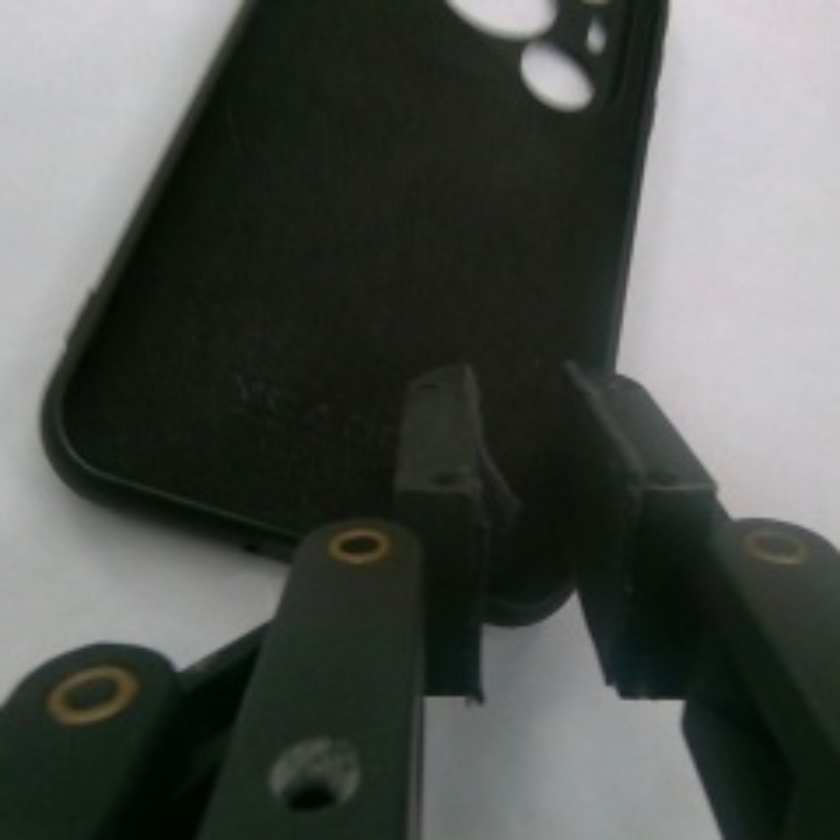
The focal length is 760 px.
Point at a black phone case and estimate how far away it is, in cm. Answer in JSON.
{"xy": [383, 232], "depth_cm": 13.2}
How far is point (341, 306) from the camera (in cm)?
12.4
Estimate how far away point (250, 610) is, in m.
0.105
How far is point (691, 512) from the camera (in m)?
0.074
